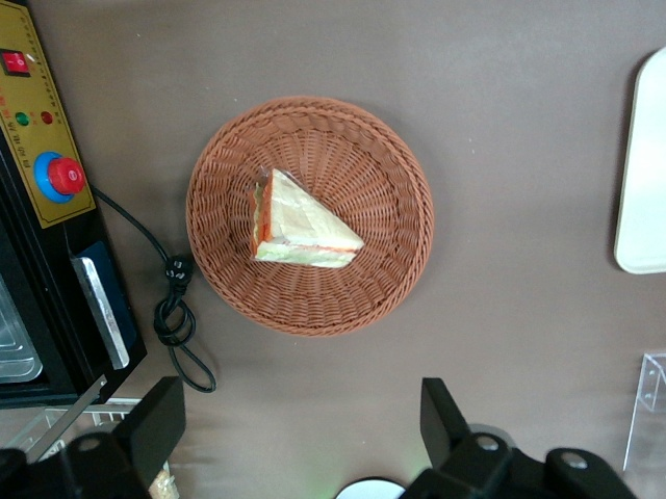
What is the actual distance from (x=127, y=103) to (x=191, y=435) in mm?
526

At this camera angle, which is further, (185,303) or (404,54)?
(185,303)

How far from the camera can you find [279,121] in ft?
1.471

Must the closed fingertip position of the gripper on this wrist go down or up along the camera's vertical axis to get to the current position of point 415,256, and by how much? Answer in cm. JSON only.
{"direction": "up", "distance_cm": 5.1}

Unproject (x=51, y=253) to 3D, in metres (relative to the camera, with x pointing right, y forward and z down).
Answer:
(-0.311, 0.439, -0.002)

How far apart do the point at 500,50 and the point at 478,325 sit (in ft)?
1.153

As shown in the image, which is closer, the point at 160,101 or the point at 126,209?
the point at 160,101

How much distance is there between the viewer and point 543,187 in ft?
1.627

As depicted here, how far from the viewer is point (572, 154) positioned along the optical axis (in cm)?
48.0

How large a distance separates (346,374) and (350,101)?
390 mm

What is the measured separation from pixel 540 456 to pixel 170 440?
691 mm

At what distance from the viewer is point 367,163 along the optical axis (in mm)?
487

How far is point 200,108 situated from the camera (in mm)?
490

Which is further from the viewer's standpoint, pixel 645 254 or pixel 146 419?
pixel 645 254

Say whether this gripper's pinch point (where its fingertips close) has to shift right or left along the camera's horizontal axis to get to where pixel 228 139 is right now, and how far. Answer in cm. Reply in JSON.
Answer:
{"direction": "left", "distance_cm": 10.7}

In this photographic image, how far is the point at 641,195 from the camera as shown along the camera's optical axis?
1.599 ft

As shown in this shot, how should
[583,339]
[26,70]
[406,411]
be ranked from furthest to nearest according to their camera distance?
[406,411] → [583,339] → [26,70]

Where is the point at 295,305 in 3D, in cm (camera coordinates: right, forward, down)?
(-5.5, 54.9, 6.8)

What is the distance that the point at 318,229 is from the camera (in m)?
0.454

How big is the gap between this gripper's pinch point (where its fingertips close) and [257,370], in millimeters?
489

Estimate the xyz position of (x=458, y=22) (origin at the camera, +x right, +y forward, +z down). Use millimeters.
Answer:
(134, 440, -255)

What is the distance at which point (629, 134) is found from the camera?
1.532ft

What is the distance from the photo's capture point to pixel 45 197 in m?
0.440

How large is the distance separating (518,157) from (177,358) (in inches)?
22.08

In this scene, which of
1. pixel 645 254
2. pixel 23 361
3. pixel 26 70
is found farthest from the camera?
pixel 645 254

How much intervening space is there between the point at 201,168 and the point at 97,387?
0.292 m

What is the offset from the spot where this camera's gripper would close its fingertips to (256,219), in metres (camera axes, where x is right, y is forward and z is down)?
(-0.077, 0.289, -0.092)
